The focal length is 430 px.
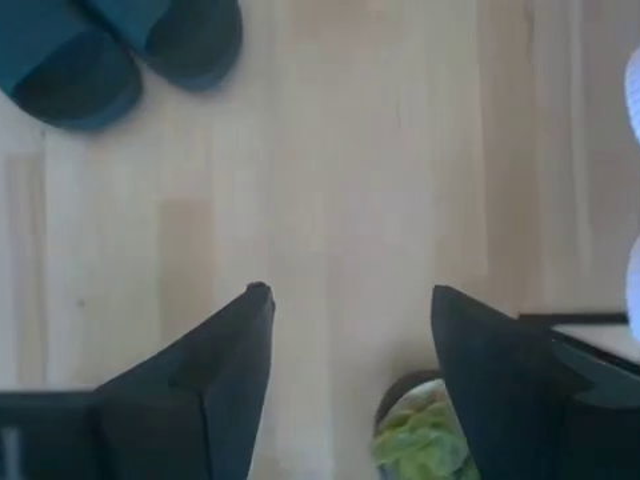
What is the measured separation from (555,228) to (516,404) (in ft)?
1.154

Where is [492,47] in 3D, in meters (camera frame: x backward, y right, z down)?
(-0.380, 0.153, -0.170)

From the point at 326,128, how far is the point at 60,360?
0.974 feet

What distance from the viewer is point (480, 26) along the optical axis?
38.0cm

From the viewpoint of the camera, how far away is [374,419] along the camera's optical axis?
36.4cm

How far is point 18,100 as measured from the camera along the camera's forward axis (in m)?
0.329

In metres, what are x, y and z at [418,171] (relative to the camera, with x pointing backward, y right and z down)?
(-0.373, 0.084, -0.059)

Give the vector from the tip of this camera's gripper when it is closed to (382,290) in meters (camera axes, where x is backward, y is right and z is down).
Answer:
(-0.259, 0.043, 0.024)

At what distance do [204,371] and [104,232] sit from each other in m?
0.341

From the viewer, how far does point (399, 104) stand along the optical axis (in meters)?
0.375

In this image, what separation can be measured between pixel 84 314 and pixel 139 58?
222 mm

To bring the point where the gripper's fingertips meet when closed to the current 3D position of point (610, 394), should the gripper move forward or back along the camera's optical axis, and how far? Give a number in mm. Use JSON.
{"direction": "back", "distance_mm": 50}

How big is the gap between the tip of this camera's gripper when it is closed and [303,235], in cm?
26.0

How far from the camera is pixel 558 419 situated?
0.204 ft

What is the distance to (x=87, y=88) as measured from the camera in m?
0.337

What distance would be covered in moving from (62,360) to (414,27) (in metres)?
0.415

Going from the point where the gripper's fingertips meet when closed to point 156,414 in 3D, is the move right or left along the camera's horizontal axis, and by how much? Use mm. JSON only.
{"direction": "left", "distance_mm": 28}

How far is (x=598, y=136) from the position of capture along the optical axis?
0.383m

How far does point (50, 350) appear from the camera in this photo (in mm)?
357

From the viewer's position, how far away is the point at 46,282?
359mm

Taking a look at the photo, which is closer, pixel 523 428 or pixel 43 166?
pixel 523 428

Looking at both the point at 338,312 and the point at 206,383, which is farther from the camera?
the point at 338,312

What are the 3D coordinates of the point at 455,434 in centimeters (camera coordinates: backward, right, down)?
(-28.8, 9.0, 12.9)

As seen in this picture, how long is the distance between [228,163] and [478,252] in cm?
22.7
